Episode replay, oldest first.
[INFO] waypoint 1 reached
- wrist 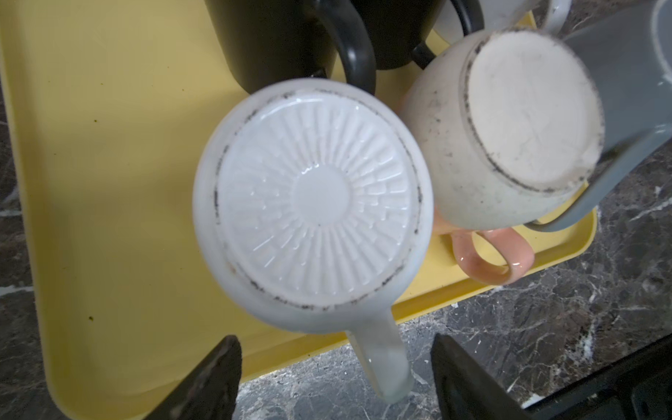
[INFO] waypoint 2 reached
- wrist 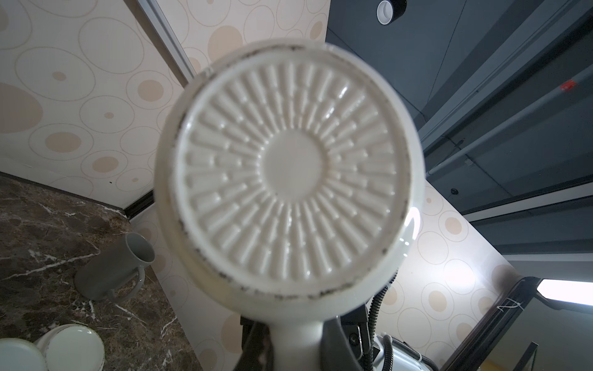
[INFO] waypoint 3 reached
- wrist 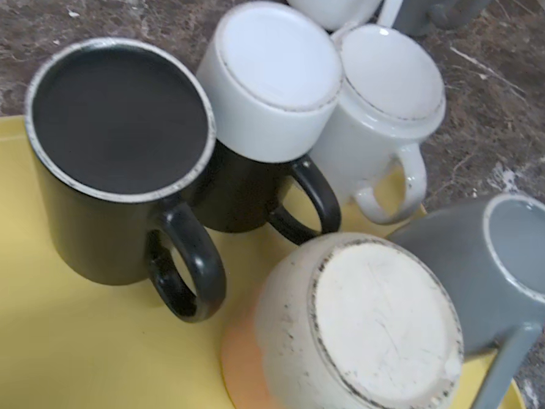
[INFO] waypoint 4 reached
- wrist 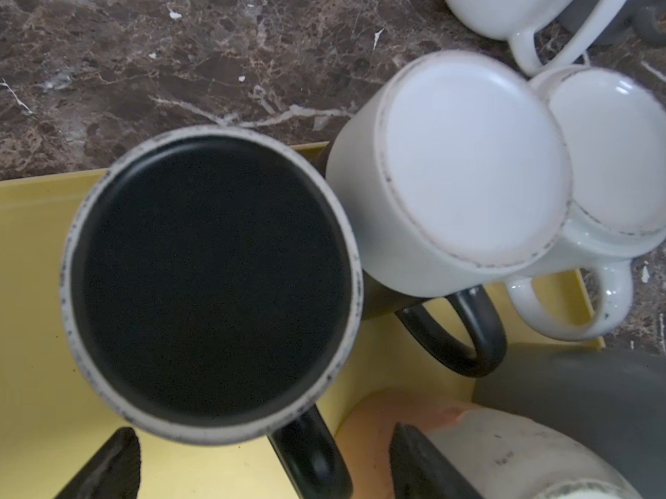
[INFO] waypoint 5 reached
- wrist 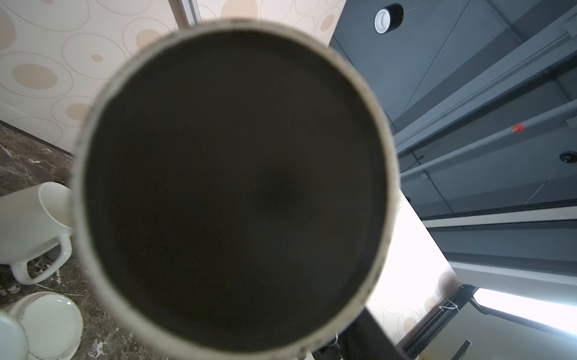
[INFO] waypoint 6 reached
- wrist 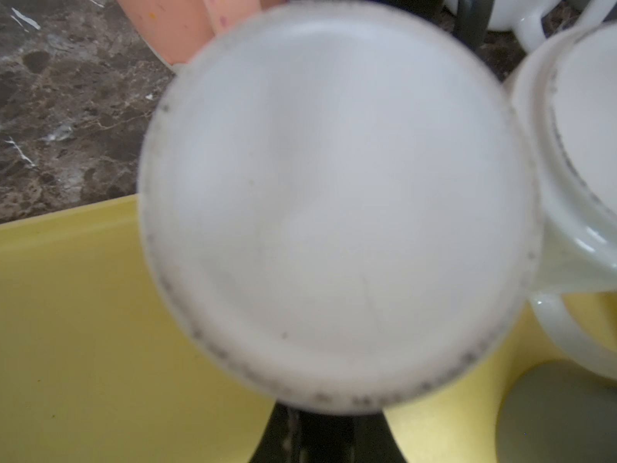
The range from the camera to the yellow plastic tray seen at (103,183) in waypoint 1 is 15.2 centimeters.
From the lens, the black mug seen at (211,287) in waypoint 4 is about 8.7 centimeters away.
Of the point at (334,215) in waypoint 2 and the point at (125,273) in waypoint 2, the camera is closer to the point at (334,215) in waypoint 2.
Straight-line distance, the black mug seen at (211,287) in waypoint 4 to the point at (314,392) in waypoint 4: 3.7 centimeters.
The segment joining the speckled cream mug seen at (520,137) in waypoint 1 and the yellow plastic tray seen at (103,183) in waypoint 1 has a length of 22.6 centimeters.
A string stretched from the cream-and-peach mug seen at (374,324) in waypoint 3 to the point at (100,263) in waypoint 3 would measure 13.4 centimeters.
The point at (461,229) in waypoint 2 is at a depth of 74.1 centimeters.
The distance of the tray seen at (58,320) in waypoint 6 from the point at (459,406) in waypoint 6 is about 20.8 centimeters.
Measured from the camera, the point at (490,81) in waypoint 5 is 160.5 centimeters away.
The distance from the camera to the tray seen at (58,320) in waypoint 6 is 13.9 centimeters.
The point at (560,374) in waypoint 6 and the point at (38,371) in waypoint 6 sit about 25.2 centimeters from each other.
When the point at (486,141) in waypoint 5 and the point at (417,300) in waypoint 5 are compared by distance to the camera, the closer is the point at (417,300) in waypoint 5.
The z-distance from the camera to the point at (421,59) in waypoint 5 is 225.7 centimeters.
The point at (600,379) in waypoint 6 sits 10.3 centimeters from the camera.
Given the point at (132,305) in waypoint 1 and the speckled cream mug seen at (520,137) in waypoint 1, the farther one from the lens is the point at (132,305) in waypoint 1.
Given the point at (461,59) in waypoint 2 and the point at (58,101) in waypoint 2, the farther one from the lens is the point at (461,59) in waypoint 2.
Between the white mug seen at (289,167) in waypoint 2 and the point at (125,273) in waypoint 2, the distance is 52.1 centimeters.
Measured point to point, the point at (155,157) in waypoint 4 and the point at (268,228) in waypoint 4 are 3.6 centimeters apart.
